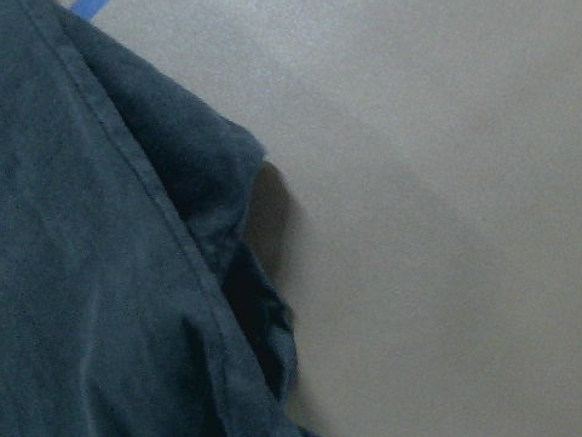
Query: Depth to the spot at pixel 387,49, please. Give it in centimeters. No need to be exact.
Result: Approximately 19 centimeters.
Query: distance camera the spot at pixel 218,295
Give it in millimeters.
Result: It's roughly 170 millimeters from the lens.
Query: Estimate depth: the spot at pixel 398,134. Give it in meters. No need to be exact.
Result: Its depth is about 0.18 meters.
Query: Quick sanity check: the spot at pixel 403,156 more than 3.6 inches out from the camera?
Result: Yes
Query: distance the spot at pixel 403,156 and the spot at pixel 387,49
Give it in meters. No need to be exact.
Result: They're about 0.04 meters apart.
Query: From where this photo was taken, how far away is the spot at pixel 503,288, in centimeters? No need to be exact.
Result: About 18 centimeters.
